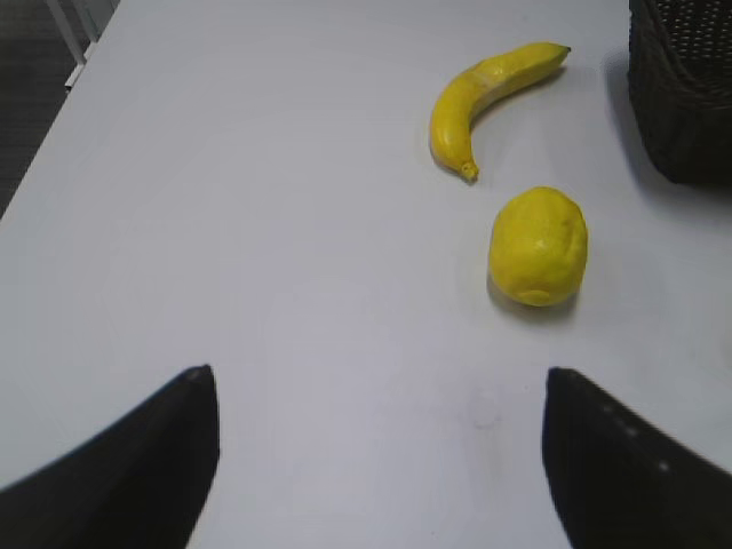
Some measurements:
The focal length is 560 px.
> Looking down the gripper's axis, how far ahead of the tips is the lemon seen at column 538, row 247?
23.8 cm
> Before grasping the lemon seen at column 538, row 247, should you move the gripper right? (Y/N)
Y
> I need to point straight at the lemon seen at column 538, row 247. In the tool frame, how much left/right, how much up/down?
10.4 cm right, then 4.7 cm down
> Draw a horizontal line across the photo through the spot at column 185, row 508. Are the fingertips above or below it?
above
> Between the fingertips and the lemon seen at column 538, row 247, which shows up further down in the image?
the fingertips
